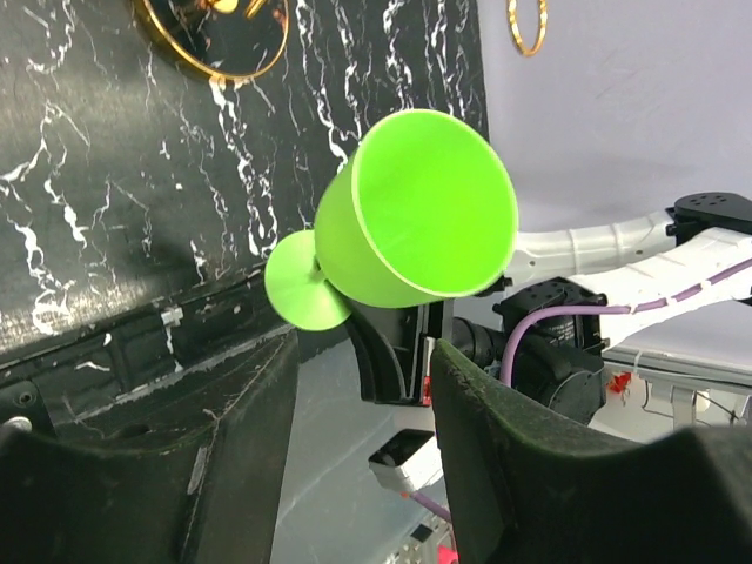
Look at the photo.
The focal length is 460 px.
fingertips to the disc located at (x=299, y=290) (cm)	18.4
